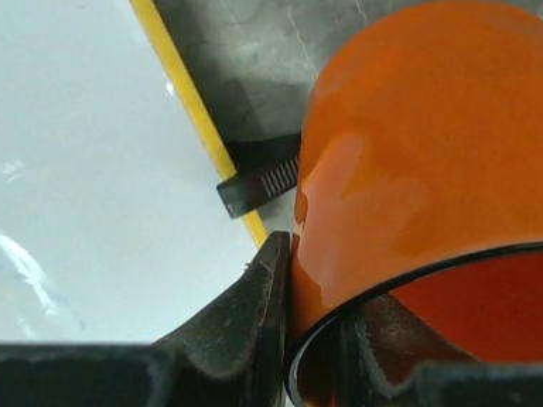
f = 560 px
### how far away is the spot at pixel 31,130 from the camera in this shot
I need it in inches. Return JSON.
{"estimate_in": 6.6}

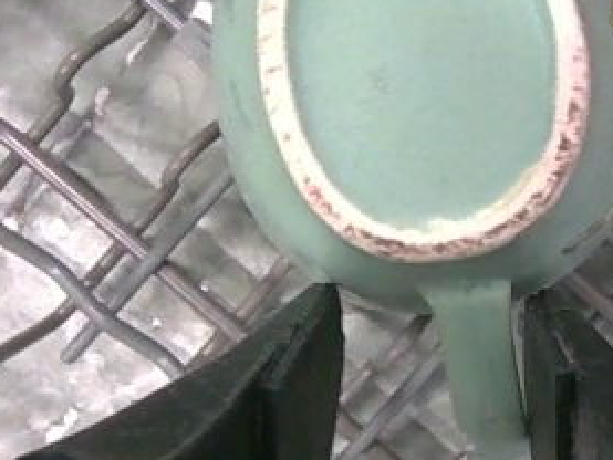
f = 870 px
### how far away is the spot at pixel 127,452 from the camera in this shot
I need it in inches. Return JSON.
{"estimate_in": 3.1}

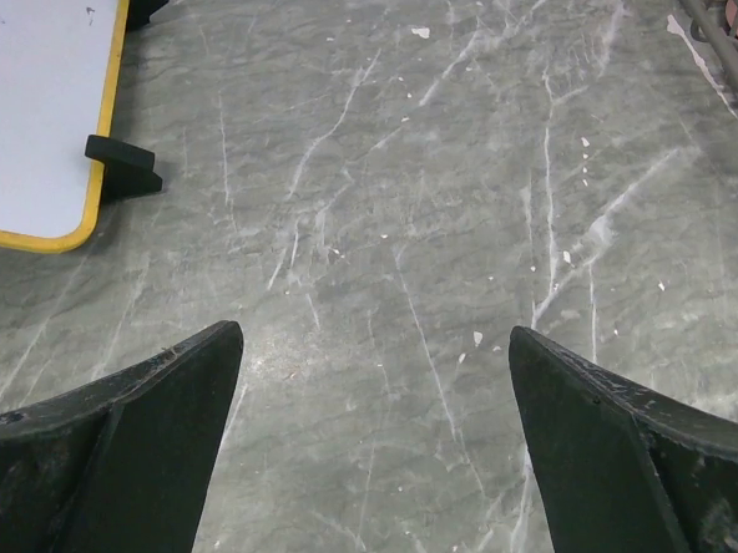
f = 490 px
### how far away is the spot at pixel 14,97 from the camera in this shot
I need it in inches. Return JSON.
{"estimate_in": 9.5}

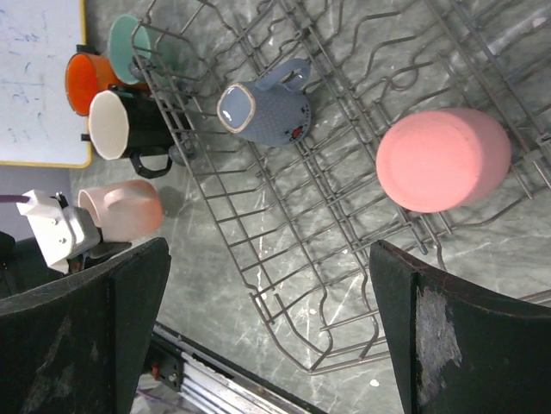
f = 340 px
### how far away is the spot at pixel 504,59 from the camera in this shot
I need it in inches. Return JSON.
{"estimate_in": 11.1}

